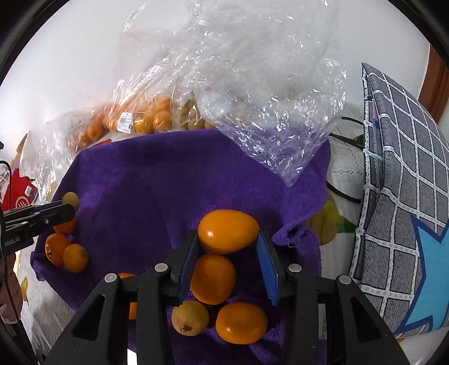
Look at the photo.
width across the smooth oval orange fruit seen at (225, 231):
41 mm
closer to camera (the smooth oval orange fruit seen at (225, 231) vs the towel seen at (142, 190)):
The smooth oval orange fruit
